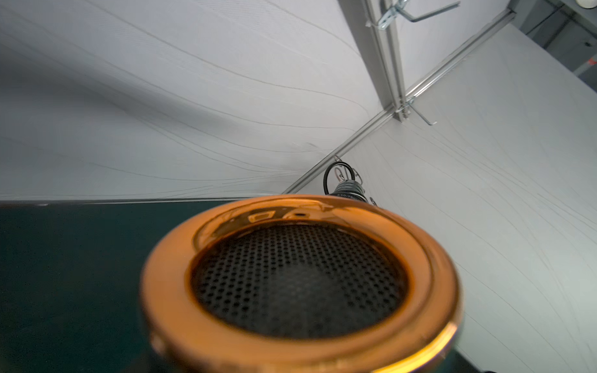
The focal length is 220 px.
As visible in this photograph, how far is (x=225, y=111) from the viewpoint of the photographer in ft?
1.315

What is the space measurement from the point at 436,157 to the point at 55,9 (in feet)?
2.830

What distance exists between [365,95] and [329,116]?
123 mm

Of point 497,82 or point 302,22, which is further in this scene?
point 497,82

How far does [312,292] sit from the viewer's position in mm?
85

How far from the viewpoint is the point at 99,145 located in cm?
32.2

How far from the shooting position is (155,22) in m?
0.230

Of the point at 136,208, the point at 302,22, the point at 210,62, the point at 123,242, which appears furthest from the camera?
the point at 136,208

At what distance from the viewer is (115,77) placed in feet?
0.839

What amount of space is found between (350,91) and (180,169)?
447 millimetres

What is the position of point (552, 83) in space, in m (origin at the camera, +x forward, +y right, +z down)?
(0.589, 0.696, -0.265)

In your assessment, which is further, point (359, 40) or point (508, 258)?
point (508, 258)

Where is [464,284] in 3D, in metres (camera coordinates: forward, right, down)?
(0.679, 0.507, 0.280)

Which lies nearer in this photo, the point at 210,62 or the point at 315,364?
the point at 315,364

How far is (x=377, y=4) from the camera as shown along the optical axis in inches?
11.28

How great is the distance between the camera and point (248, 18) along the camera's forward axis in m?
0.278

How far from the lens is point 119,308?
1.170ft

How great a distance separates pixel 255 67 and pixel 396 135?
0.605 metres

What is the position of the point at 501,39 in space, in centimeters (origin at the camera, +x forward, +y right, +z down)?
(64.2, 61.0, -41.6)

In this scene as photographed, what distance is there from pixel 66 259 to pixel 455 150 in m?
0.958

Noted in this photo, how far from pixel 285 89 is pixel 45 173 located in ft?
1.308

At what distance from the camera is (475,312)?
66.5 centimetres

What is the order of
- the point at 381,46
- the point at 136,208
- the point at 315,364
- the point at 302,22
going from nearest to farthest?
the point at 315,364
the point at 302,22
the point at 381,46
the point at 136,208
